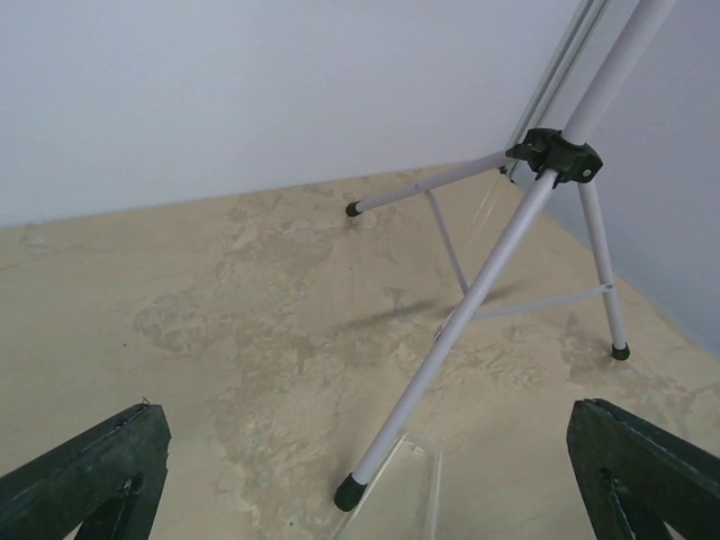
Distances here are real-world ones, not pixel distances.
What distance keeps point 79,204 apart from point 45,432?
265 mm

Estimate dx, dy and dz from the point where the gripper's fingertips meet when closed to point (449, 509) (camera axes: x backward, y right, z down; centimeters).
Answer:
(-27.8, 7.4, 16.9)

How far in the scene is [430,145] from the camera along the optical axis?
73.9cm

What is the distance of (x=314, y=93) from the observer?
552 millimetres

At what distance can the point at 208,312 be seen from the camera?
0.455 m

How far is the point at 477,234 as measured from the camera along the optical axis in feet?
2.184

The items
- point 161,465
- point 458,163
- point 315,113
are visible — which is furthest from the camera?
point 458,163

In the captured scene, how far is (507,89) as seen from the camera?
736 mm

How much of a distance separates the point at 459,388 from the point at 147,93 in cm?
44.6

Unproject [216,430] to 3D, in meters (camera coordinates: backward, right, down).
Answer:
(-0.374, -0.124, 0.136)

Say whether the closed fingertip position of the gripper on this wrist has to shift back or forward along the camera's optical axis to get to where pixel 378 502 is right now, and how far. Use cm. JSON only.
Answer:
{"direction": "forward", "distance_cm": 26.8}

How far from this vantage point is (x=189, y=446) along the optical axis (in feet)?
1.180

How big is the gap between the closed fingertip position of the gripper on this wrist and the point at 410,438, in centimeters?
33.9

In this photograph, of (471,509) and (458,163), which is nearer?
(471,509)

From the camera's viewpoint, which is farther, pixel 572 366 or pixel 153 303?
pixel 572 366

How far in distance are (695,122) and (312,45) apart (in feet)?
1.772

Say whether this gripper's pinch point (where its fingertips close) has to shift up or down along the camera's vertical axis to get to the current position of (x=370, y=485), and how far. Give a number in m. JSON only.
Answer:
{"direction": "down", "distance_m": 0.148}

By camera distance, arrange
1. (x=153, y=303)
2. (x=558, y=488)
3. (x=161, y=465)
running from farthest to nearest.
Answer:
(x=153, y=303)
(x=558, y=488)
(x=161, y=465)

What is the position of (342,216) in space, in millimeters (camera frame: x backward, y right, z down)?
(-618, -27, -77)

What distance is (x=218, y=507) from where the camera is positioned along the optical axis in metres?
0.334

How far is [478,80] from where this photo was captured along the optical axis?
68.6 centimetres

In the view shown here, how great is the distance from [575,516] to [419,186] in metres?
0.355

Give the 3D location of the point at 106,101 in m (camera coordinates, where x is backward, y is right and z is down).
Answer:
(-0.435, -0.255, -0.170)

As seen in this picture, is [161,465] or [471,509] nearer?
[161,465]

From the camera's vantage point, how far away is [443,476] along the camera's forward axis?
1.283 feet

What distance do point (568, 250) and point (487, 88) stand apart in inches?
11.49

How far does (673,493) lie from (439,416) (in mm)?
387
